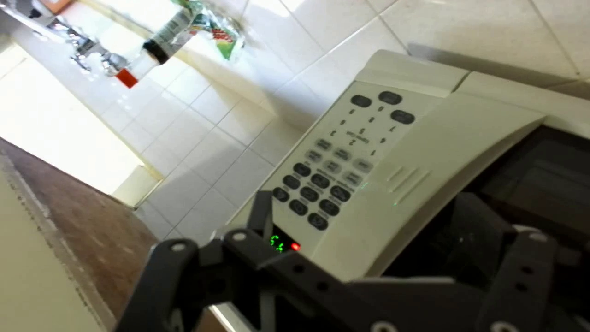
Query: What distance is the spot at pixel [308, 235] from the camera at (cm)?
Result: 21.7 cm
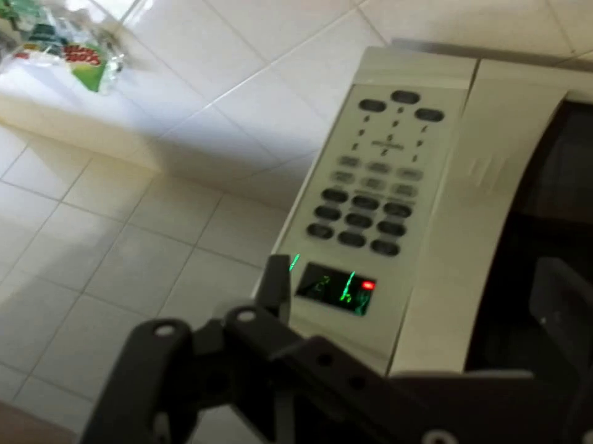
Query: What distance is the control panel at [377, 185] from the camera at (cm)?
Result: 25.8 cm
